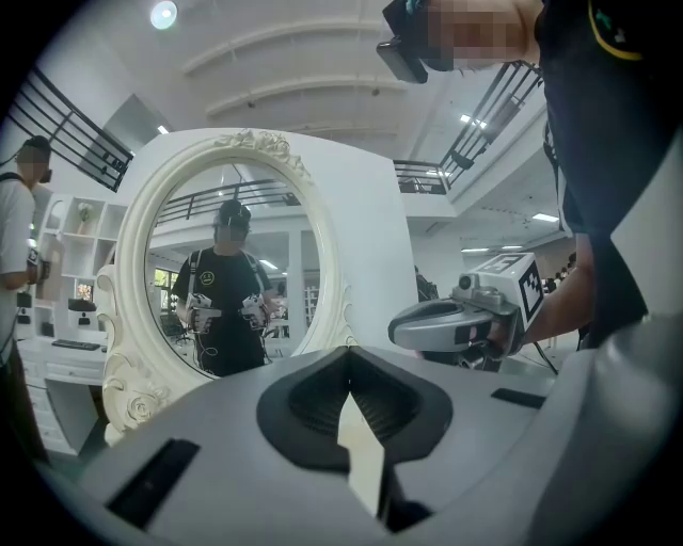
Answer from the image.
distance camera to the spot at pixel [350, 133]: 3.90 metres
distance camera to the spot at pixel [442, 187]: 2.86 metres
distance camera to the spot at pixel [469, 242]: 4.01 metres
